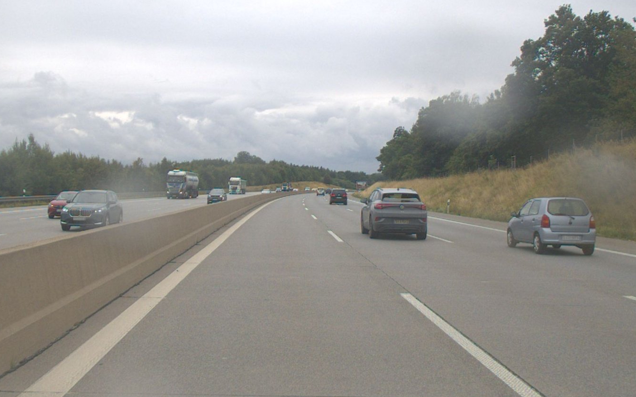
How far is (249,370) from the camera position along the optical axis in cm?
651

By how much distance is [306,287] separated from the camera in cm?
1202

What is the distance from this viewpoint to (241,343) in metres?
7.53

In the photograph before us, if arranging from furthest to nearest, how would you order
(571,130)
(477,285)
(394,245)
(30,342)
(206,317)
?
1. (571,130)
2. (394,245)
3. (477,285)
4. (206,317)
5. (30,342)

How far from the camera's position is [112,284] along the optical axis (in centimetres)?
1009

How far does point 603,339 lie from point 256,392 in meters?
4.32

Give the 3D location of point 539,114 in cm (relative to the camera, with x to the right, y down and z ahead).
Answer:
(2272, -823, 7955)

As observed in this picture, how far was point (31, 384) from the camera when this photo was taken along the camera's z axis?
5.89m

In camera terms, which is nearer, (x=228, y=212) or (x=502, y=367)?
(x=502, y=367)

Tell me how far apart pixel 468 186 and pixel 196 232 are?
6184 cm

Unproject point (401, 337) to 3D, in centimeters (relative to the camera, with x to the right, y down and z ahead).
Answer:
(88, 141, 817)

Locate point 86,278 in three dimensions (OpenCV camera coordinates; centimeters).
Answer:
(-276, 91, 903)

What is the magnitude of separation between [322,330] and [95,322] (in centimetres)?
254

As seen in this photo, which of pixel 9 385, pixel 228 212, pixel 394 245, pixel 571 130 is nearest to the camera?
pixel 9 385

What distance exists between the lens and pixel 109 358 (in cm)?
677

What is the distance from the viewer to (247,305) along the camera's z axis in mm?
9991

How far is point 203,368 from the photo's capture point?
654 centimetres

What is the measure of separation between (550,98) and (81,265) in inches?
2930

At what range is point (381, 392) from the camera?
584 cm

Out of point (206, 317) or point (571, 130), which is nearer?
point (206, 317)

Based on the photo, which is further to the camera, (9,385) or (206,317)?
(206,317)

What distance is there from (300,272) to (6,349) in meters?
8.54

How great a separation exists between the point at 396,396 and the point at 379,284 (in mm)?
6905
